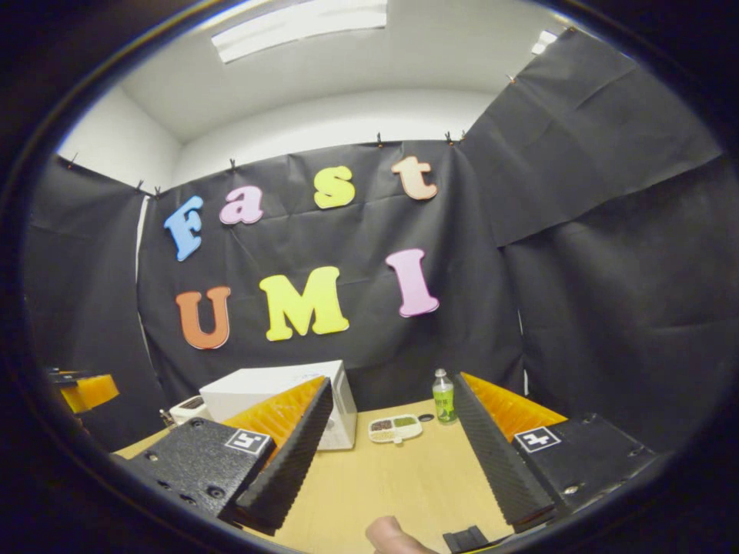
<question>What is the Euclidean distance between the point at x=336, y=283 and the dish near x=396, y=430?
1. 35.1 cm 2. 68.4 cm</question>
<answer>2</answer>
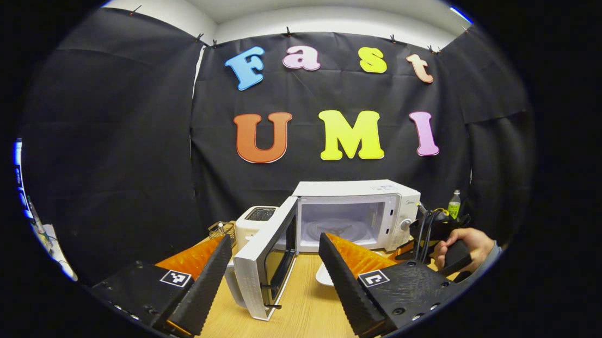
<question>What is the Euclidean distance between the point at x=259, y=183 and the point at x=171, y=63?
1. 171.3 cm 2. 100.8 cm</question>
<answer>2</answer>
